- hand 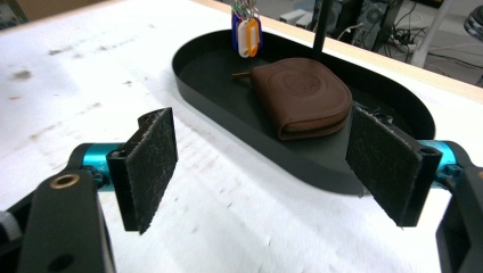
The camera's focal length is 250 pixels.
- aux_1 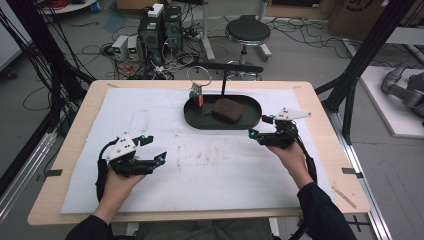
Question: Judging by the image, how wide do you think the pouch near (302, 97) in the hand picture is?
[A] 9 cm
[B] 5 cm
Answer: A

